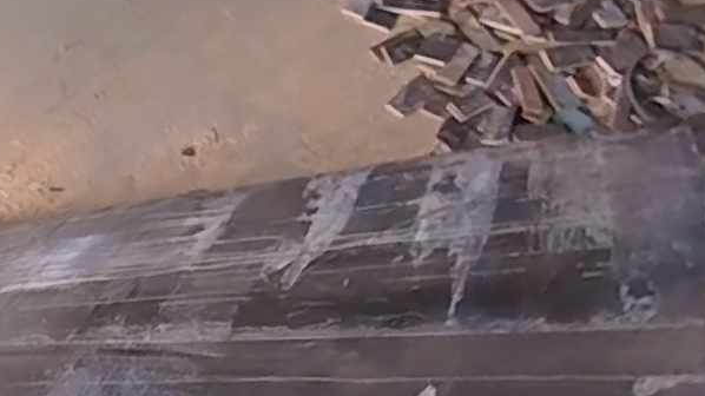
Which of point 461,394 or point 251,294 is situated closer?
point 461,394

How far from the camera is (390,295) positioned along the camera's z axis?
2.562 feet

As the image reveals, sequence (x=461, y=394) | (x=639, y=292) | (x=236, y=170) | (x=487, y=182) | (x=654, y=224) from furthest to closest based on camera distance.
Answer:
(x=236, y=170), (x=487, y=182), (x=654, y=224), (x=639, y=292), (x=461, y=394)

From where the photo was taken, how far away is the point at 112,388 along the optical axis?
739 millimetres

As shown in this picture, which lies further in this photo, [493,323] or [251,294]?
[251,294]

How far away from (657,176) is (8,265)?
0.973 metres

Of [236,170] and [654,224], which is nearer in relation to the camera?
[654,224]

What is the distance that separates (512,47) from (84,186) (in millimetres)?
1283

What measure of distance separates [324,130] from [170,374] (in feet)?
4.650

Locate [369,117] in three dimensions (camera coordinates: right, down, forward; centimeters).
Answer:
(2.9, -22.2, 210.3)

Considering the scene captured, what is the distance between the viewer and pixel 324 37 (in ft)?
7.277

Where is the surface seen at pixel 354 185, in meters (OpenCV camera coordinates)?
(-0.005, -0.015, 1.066)

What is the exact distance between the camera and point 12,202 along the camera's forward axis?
1.659m

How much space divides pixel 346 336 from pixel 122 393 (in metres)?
0.259

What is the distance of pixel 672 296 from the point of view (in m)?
0.689

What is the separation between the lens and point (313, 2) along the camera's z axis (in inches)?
88.29

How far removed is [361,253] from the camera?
88.2 cm

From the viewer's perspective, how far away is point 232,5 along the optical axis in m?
2.246

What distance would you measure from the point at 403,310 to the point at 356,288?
0.273 ft

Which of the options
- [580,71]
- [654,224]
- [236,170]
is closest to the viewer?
[654,224]

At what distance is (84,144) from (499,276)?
1.360 meters

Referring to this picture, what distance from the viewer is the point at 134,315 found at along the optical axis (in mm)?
875

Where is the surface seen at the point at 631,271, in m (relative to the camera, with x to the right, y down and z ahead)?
(0.249, 0.075, 0.731)
